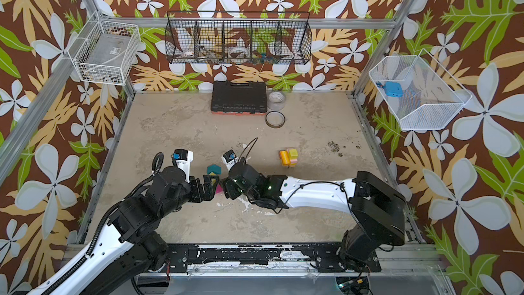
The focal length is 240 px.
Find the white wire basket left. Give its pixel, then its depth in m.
(105, 52), 0.871 m
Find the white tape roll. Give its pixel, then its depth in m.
(237, 51), 1.003 m
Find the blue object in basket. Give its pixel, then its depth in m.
(392, 89), 0.877 m
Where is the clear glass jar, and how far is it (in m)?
(276, 99), 1.187 m
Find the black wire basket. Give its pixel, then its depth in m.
(204, 38), 0.990 m
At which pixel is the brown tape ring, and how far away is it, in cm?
(274, 119), 110.6 cm
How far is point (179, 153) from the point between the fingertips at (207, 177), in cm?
14.0
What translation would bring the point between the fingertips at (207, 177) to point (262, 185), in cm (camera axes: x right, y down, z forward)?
15.8, 0.0, -8.4
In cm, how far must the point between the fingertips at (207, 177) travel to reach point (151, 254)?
25.1
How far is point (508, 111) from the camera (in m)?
0.564
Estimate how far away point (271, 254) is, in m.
0.768
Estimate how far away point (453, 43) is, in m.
0.709
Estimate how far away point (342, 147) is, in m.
1.027
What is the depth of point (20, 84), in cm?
60.0
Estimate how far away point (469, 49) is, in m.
0.665
